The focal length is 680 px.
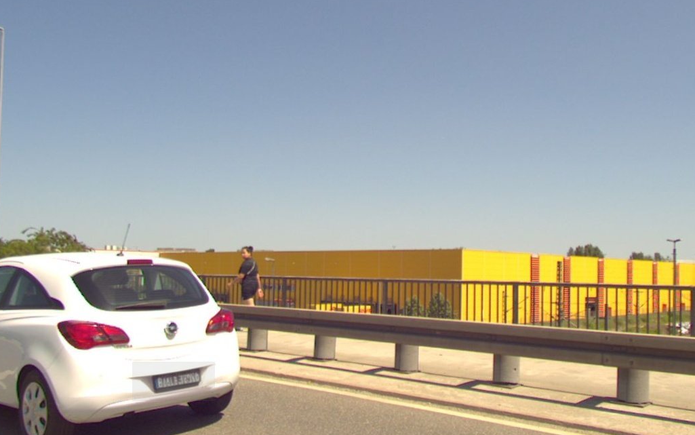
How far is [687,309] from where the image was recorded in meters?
8.25

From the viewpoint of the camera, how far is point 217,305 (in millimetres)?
4847

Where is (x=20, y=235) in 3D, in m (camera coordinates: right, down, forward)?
(-28.13, 1.53, 59.39)

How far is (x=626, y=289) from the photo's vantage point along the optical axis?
8.77 meters

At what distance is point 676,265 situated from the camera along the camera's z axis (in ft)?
156

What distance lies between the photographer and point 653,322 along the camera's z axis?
8.53 meters

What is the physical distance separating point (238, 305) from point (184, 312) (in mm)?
541

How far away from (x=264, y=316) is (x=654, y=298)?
5.74 m

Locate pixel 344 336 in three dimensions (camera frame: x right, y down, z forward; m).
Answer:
(-0.04, 1.38, 7.99)

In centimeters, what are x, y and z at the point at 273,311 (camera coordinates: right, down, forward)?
(-58, 72, 532)

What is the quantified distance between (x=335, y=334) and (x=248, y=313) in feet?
9.61

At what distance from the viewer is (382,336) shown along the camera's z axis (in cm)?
767

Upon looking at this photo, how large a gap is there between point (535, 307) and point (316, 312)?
3359 millimetres

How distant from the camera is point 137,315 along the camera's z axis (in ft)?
15.0

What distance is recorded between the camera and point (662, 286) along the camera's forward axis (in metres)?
8.45

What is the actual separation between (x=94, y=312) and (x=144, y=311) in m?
0.48

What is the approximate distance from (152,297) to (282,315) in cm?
116

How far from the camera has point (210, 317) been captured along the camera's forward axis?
479cm
